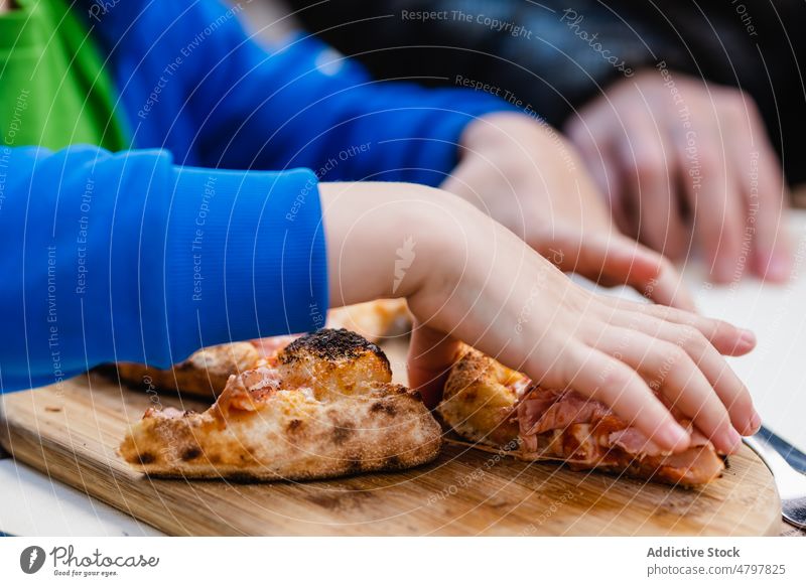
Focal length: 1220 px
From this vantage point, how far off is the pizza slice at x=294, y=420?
Roughly 41.6 cm
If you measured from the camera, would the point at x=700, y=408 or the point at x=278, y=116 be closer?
The point at x=700, y=408
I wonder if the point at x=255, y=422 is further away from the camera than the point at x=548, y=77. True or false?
False
